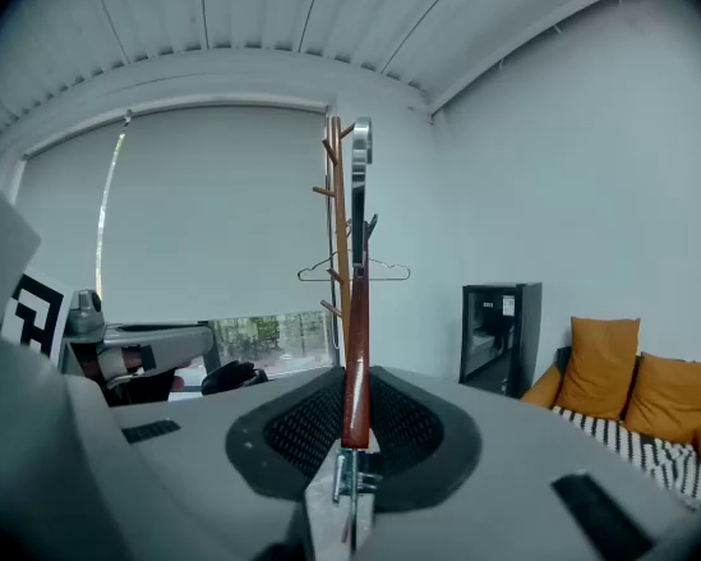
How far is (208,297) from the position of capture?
109.0cm

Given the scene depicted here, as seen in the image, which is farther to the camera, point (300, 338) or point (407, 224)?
point (300, 338)

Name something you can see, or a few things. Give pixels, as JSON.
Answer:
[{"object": "wooden hanger", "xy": [355, 335]}, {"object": "coat stand", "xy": [336, 229]}]

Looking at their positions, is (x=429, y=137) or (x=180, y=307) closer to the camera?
(x=180, y=307)

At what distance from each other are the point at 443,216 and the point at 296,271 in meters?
1.250

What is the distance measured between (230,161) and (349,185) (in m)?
0.862

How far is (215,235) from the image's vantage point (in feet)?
3.573

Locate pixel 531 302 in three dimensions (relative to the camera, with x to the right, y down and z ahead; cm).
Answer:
(100.6, 12.8, 82.8)

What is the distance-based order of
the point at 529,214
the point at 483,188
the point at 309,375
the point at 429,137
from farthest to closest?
1. the point at 429,137
2. the point at 483,188
3. the point at 529,214
4. the point at 309,375

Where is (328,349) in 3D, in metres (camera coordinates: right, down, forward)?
(-0.189, 0.599, 1.617)

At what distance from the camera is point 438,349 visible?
1468 millimetres

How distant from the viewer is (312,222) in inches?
51.59

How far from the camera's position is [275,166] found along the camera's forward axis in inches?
47.29

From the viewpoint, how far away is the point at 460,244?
1513 millimetres

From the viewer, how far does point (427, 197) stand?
1.403m

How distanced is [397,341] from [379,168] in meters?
1.246

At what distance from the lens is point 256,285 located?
3.921ft

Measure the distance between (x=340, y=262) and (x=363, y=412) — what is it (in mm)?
513
